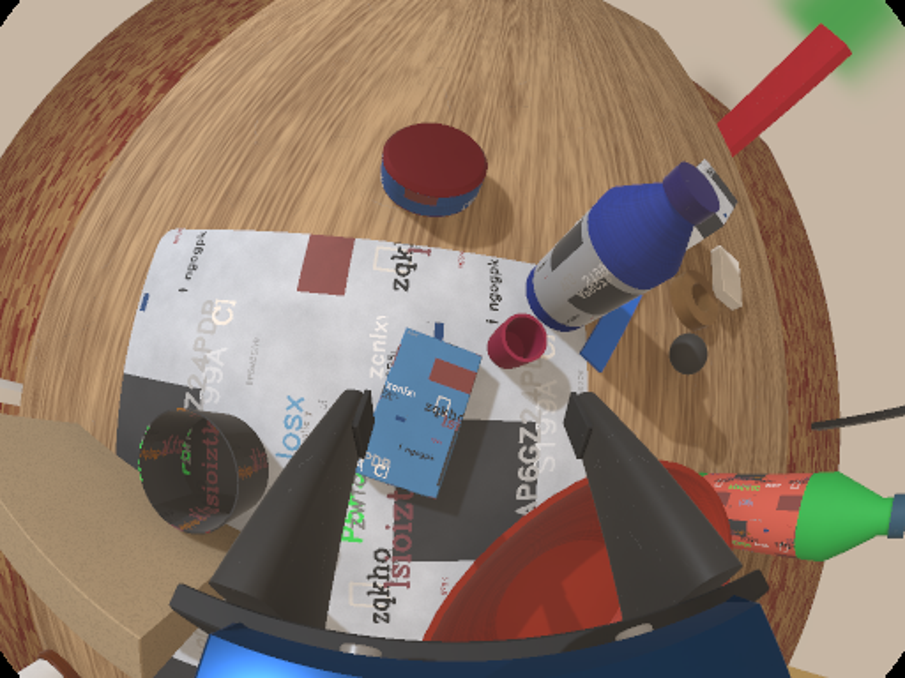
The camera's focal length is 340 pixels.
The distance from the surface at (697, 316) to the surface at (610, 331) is 11.3 centimeters.
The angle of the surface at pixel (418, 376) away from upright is 90 degrees.
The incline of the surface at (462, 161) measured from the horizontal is 0 degrees.
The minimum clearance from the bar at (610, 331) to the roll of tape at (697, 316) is 4.3 centimeters.
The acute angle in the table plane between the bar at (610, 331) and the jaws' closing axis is 52 degrees.
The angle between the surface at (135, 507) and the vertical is 0 degrees.
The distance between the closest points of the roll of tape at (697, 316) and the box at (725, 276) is 2.6 centimeters.
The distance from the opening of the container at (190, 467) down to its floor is 5.1 centimeters.
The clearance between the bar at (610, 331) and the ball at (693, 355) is 4.9 centimeters.
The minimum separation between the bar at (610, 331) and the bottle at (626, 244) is 0.9 centimeters.
